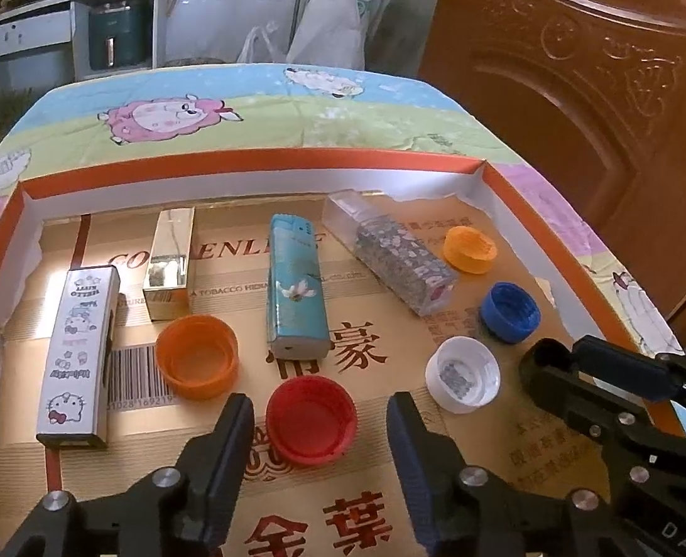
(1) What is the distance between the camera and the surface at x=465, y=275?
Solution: 204 mm
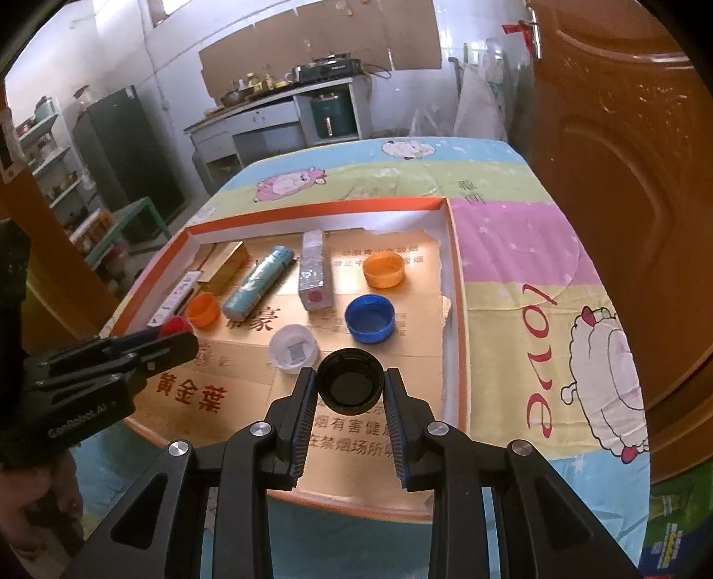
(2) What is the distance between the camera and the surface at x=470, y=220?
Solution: 251 mm
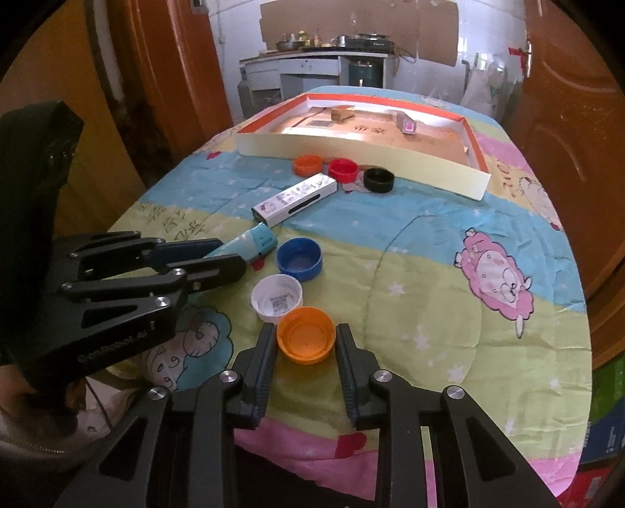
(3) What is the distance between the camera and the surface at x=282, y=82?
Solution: 1525 mm
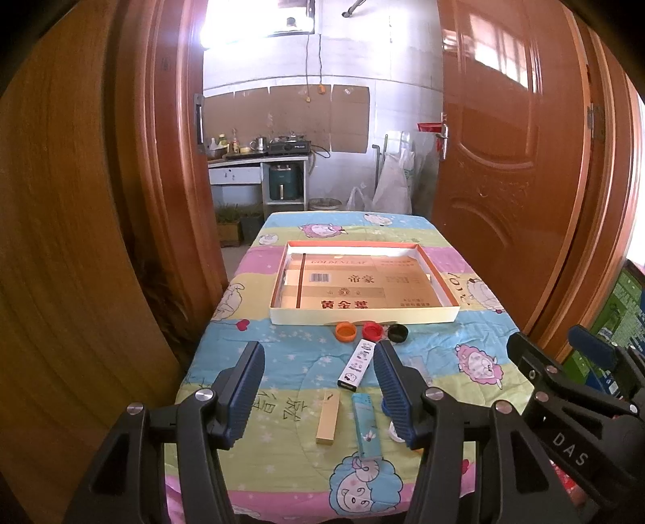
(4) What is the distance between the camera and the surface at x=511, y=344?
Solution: 119 mm
